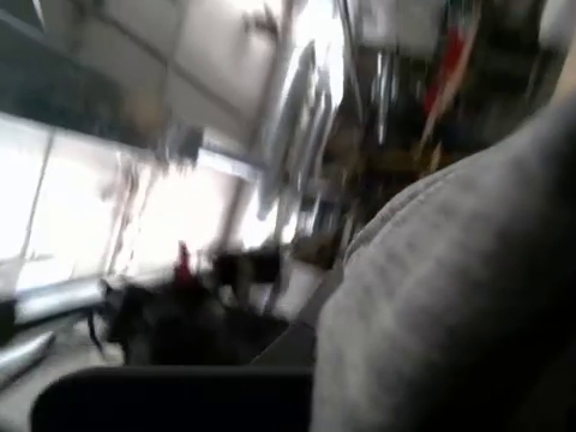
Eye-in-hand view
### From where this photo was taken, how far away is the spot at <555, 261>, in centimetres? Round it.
Approx. 6 centimetres.

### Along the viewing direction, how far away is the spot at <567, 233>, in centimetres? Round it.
Approx. 6 centimetres.

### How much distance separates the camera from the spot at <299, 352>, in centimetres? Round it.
Approx. 6 centimetres.

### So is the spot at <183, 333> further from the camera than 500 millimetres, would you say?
No.

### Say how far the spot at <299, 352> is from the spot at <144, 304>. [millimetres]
Approx. 354 millimetres.

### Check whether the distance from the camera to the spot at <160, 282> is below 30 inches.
Yes.

